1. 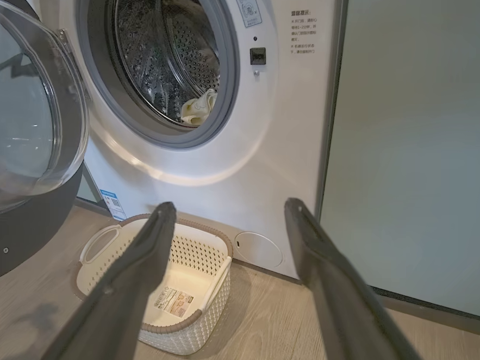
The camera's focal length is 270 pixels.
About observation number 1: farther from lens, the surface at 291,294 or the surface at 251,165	the surface at 291,294
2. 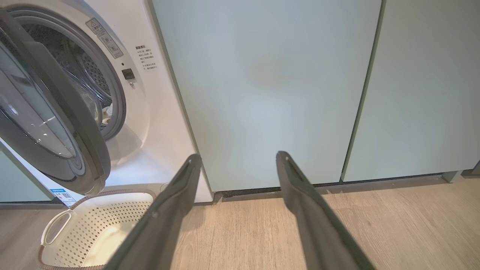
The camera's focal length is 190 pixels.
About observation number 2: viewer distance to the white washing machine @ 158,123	45.6 cm
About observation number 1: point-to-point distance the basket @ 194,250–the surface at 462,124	53.8 cm
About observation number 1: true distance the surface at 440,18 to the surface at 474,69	6.3 cm
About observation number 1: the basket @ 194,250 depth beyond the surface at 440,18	37.2 cm
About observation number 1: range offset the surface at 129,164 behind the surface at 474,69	33.7 cm
